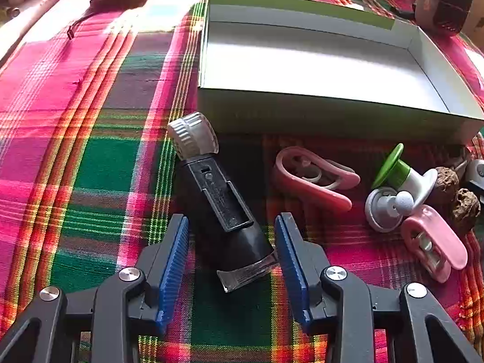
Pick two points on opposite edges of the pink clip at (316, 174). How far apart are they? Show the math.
Actual size ~ 2.5 cm
Opposite edges: (305, 201), (324, 158)
Apparent size = sqrt((324 - 305)**2 + (201 - 158)**2) = 47 px
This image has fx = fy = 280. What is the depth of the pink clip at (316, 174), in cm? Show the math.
Distance = focal length * actual size / apparent size = 280 * 2.5 / 47 = 14.9 cm
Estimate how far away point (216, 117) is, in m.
0.159
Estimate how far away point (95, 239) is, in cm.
12.7
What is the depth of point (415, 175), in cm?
13.3
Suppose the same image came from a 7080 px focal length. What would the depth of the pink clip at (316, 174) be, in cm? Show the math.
Distance = focal length * actual size / apparent size = 7080 * 2.5 / 47 = 376.6 cm
